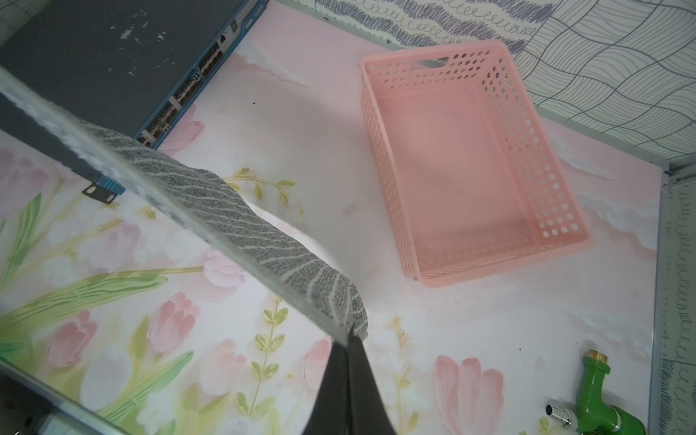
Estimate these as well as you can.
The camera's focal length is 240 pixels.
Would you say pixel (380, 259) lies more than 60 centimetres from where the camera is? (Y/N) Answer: N.
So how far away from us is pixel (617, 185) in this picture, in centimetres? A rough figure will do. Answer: 45 centimetres.
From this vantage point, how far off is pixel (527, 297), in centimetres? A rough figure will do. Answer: 39 centimetres.
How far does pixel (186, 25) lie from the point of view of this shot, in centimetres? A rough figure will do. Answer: 44 centimetres.
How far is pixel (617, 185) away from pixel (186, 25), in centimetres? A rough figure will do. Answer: 84 centimetres.
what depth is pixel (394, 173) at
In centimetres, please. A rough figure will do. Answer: 35 centimetres.
